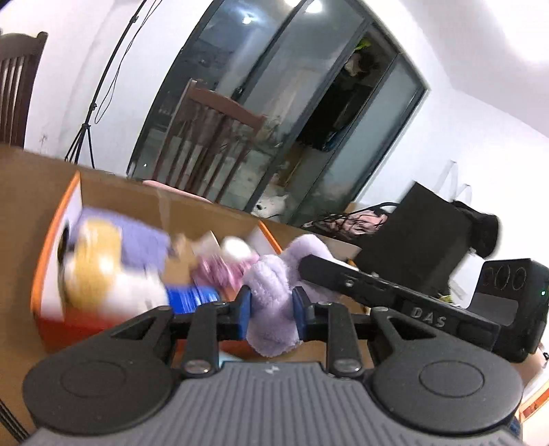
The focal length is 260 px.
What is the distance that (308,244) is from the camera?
0.19 m

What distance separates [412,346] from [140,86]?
6.039 feet

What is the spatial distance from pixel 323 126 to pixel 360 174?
2.282 ft

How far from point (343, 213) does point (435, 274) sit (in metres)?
2.08

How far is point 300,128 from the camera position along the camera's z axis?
2.09 metres

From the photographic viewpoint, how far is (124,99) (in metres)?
1.33

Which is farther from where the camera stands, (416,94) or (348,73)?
(348,73)

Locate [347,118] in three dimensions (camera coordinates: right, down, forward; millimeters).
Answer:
(747, -1107, 2318)

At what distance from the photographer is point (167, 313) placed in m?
0.09

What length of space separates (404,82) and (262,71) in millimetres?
1614

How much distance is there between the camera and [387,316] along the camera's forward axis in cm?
8.7

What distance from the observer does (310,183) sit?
262.7 cm

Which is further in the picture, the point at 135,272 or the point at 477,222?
the point at 477,222

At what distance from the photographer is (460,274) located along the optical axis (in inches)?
80.44

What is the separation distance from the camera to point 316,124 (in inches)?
97.09

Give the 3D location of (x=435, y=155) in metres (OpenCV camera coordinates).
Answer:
(1.846, -0.838, 2.401)

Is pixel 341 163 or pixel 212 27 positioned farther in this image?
pixel 341 163

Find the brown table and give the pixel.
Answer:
(21,212)
